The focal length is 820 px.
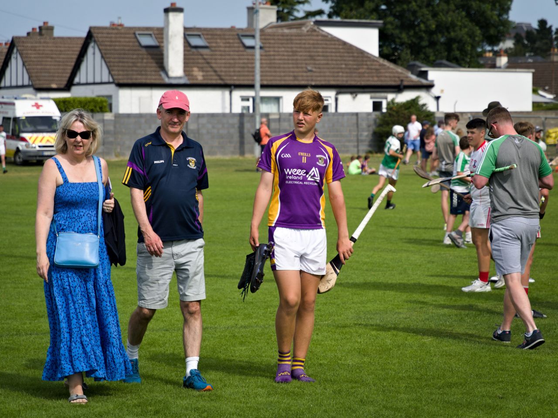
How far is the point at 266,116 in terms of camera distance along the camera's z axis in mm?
40062

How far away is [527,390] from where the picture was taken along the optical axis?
6016 millimetres

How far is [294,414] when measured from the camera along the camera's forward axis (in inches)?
215

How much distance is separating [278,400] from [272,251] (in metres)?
1.07

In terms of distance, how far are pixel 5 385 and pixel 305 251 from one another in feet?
8.06

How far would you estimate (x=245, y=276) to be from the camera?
20.6 feet

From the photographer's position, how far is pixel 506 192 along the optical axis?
23.7 ft

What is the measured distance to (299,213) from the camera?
6016 mm

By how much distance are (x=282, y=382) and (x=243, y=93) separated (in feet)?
133

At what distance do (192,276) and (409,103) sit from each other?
125 feet

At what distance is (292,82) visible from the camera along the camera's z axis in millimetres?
46438

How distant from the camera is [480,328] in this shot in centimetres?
808

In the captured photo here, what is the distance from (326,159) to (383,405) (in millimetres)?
1810

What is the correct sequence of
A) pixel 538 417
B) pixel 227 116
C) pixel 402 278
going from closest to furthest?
1. pixel 538 417
2. pixel 402 278
3. pixel 227 116

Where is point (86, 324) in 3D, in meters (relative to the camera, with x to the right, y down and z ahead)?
(-1.30, 0.78, 5.57)

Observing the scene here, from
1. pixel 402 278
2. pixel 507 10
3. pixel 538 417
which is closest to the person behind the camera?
pixel 538 417

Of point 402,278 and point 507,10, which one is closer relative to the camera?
point 402,278

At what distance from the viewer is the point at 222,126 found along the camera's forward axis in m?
39.7

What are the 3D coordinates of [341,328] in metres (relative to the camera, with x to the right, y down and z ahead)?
(0.61, 1.18, 8.08)

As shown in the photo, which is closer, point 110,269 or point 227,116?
point 110,269

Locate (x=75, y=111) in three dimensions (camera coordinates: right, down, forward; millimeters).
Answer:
(-1412, -677, 5711)

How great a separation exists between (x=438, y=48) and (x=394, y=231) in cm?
5949

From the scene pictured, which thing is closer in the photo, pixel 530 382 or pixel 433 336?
pixel 530 382
